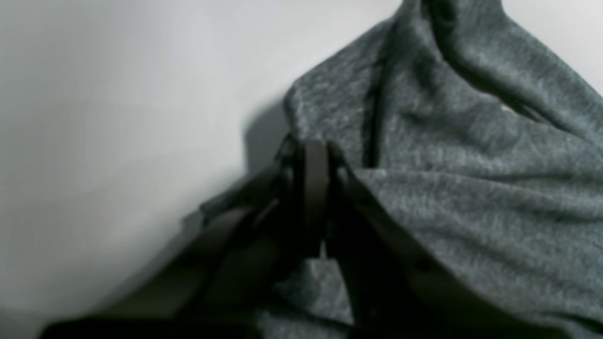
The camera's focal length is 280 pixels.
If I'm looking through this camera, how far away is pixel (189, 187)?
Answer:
124 mm
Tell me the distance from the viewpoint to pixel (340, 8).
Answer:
150 mm
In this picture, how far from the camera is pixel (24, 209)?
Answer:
109 mm
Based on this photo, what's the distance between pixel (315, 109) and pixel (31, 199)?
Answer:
123 mm
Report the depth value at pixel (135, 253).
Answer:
117 mm
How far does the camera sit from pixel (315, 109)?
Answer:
135 mm
